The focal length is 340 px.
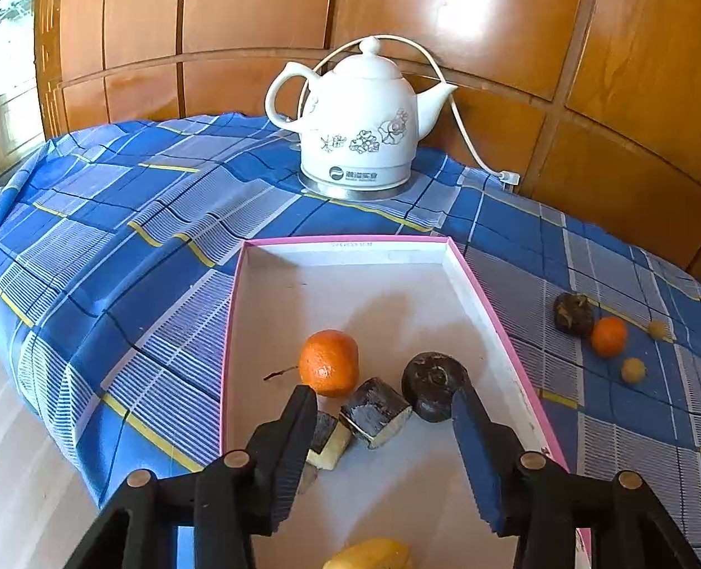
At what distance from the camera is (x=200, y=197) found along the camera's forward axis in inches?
14.96

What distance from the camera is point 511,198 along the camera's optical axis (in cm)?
47.1

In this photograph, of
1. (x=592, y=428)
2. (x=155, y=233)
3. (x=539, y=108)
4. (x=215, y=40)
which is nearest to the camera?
(x=592, y=428)

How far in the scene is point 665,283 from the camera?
37.2cm

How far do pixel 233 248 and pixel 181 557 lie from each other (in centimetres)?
27.3

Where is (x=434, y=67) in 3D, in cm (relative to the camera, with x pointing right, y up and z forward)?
(10.9, 30.7, 39.9)

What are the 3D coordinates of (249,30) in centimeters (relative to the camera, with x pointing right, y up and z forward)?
(-20.6, 48.8, 50.6)

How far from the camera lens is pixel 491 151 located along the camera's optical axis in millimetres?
498

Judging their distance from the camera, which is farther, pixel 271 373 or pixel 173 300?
pixel 173 300

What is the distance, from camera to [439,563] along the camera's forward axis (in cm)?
13.5

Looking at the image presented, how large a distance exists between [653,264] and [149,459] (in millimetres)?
683

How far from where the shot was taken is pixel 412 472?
0.178 meters

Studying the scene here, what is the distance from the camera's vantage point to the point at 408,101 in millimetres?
358

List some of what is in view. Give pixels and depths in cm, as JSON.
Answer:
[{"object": "pink-rimmed white tray", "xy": [348, 241], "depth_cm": 29.7}, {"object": "white electric kettle", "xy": [364, 133], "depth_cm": 35.5}, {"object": "dark cut chunk", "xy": [375, 413], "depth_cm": 17.1}, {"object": "dark round fruit", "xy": [433, 387], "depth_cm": 19.7}, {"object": "smaller chunk", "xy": [330, 439], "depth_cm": 16.3}, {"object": "blue checked tablecloth", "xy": [123, 228], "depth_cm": 31.6}]

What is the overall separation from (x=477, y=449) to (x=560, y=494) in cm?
3.0

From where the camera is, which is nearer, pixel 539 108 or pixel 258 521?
pixel 258 521

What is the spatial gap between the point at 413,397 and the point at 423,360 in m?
0.025

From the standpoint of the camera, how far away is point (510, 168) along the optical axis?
0.500m
